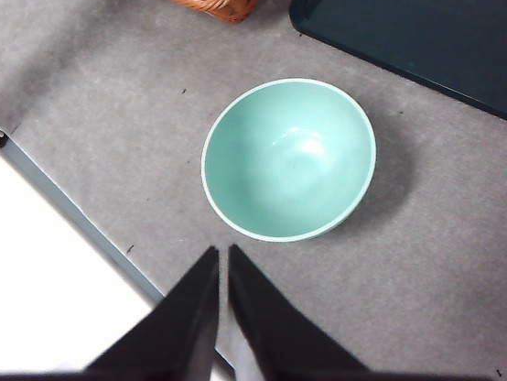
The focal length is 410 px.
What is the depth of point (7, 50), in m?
0.533
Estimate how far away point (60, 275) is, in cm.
37.5
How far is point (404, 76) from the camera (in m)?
0.328
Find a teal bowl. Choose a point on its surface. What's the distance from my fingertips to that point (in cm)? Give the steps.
Where the fingertips would meet: at (224, 259), depth ≈ 12.3 cm
Teal bowl: at (288, 159), depth ≈ 33.5 cm
Ahead = object depth - fingertip depth = 33.5 - 12.3 = 21.2 cm
Right of the fingertips ≈ 5.4 cm
Down from the fingertips ≈ -3.0 cm
Total distance = sqrt(ahead^2 + right^2 + down^2) = sqrt(21.2^2 + 5.4^2 + (-3.0)^2) = 22.1 cm
